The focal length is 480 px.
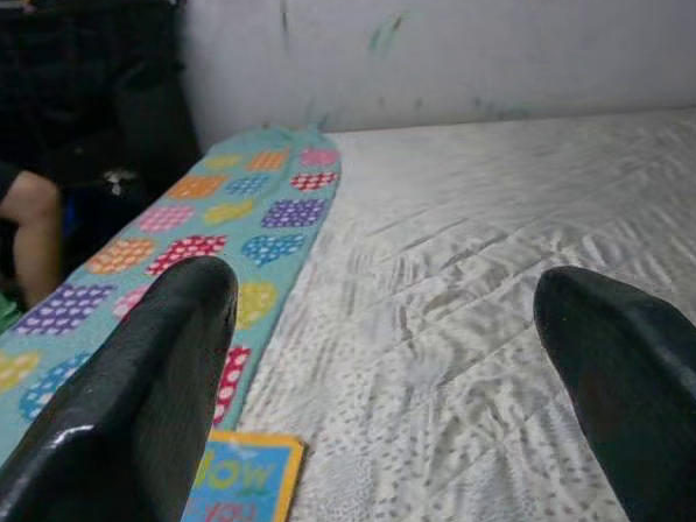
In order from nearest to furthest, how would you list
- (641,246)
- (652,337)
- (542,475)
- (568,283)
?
1. (652,337)
2. (568,283)
3. (542,475)
4. (641,246)

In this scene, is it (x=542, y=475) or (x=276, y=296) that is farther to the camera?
(x=276, y=296)

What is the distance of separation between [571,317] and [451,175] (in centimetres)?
111.9

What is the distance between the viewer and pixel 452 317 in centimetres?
70.1

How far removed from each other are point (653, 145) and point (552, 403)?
0.951 meters

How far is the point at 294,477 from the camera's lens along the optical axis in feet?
1.664

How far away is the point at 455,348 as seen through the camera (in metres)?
0.645

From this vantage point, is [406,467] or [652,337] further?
[406,467]

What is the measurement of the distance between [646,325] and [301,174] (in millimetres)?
1247

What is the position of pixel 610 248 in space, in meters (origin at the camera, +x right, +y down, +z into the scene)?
(0.455, -0.021, 0.803)

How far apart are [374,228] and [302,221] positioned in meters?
0.172

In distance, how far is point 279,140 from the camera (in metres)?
1.516

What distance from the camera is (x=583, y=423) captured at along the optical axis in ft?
0.283

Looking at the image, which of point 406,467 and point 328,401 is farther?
point 328,401

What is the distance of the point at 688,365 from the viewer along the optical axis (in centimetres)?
6.2

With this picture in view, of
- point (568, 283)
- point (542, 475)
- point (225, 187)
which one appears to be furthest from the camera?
point (225, 187)

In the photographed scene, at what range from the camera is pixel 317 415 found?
22.99 inches

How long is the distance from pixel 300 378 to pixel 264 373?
0.055m

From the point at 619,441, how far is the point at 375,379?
56.0 centimetres

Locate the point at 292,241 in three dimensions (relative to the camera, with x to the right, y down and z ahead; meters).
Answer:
(-0.113, -0.039, 0.969)

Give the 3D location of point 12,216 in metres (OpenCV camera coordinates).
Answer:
(-0.857, -0.115, 1.218)

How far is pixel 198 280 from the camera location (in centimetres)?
8.8

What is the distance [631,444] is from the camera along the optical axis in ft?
0.232
